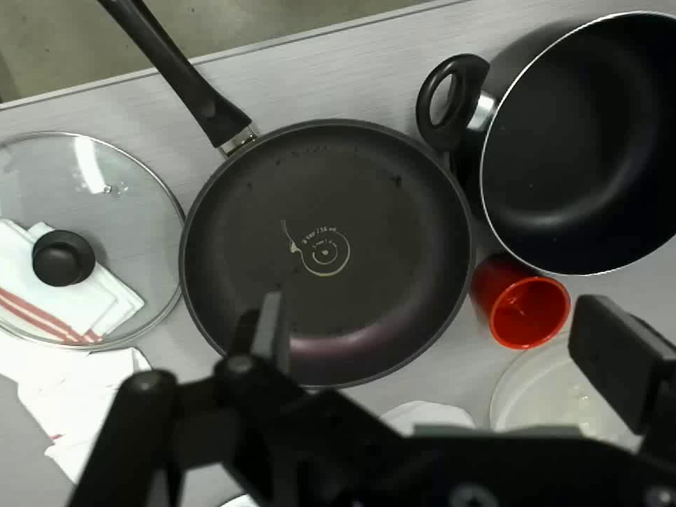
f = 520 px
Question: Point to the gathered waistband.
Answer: I can't spot any gathered waistband.

Question: Do you have the black frying pan in sight? Write 1 for yes and 0 for no.
Answer: 1

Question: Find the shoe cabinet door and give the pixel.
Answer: This photo doesn't show any shoe cabinet door.

Question: Give me the depth of pixel (523, 184). Tell me briefly.
Answer: It's roughly 0.592 metres from the lens.

